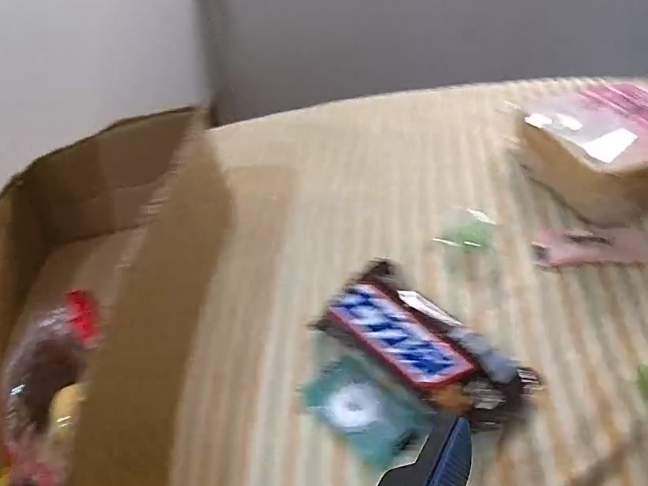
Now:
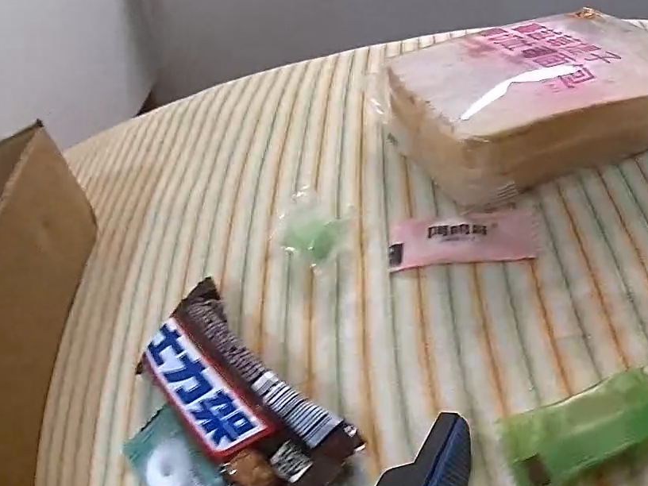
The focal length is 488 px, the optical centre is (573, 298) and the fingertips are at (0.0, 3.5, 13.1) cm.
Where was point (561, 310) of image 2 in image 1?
out of view
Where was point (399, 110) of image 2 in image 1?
[536, 145]
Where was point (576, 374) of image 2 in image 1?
out of view
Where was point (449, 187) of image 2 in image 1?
[581, 207]
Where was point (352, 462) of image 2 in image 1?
[526, 398]
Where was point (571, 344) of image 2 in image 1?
out of view
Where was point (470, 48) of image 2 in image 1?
[588, 101]
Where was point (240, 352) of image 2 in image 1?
[436, 311]
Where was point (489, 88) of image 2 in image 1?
[612, 135]
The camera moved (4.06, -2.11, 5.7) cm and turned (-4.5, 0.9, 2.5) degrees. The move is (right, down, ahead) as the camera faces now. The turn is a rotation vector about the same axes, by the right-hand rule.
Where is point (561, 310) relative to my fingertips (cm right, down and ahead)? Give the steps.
Match in image 1: out of view, so can't triangulate
Depth by eye ≈ 15.1 cm
Right of the camera = (x - centre x) × depth / focal length = (561 - 573) × 15.1 / 488 = -0.4 cm
Down from the camera = (y - centre y) × depth / focal length = (310 - 298) × 15.1 / 488 = 0.4 cm
Offset = (right, down, depth) - fingertips = (-0.4, 0.4, 15.1) - (0.0, 3.5, 13.1) = (-0.4, -3.1, 2.0) cm
Between the fingers? no
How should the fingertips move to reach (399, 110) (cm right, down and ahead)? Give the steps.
Match in image 1: (536, 145)
Lens distortion: too large to triangulate
Depth by eye ≈ 17.3 cm
Right of the camera ≈ -6.8 cm
Down from the camera ≈ -7.4 cm
Offset = (right, down, depth) - fingertips = (-6.8, -7.4, 17.3) - (0.0, 3.5, 13.1) = (-6.8, -10.9, 4.2) cm
Between the fingers? no
